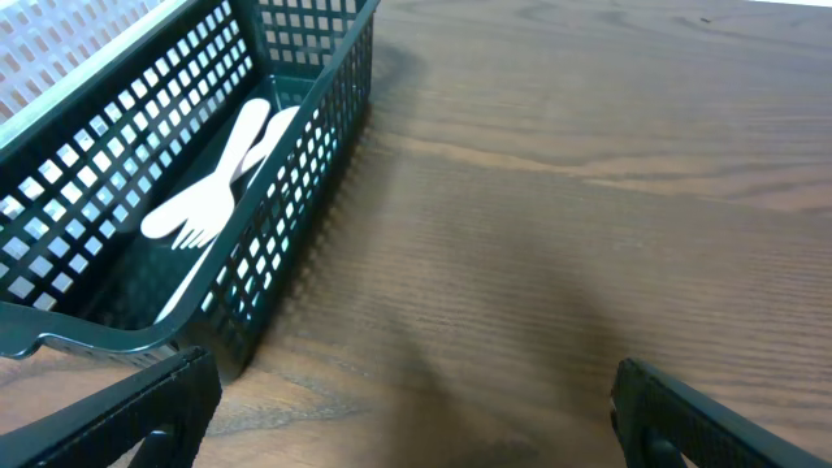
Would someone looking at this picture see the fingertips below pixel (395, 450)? No.
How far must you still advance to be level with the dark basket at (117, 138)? 6.7in.
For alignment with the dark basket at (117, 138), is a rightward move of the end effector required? No.
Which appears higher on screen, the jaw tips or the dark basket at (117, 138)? The dark basket at (117, 138).
